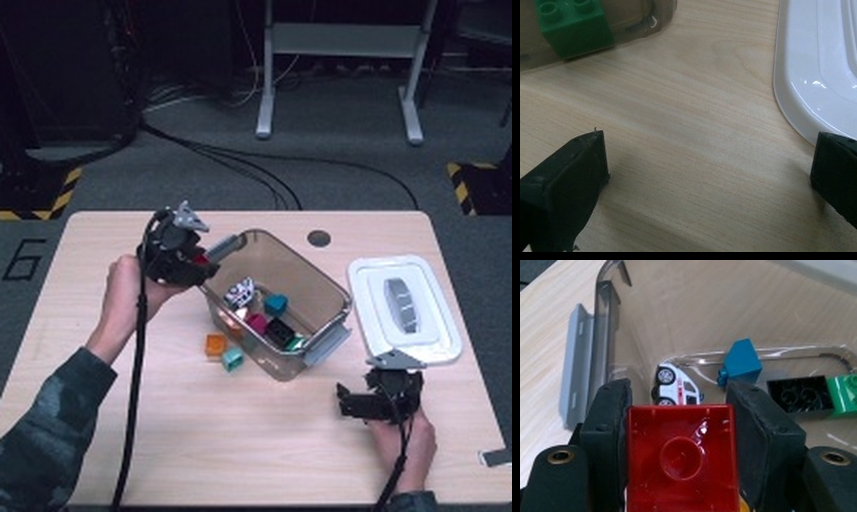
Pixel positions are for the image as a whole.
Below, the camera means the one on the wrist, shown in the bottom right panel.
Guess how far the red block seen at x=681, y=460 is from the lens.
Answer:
8.7 centimetres.
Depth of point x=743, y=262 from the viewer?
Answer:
23.6 centimetres.
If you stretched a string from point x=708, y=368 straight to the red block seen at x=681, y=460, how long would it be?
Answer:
23.2 centimetres.
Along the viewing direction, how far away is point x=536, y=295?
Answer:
36.8 centimetres.
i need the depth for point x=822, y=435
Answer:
28.5 centimetres.
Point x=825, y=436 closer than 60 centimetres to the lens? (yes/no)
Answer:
Yes.
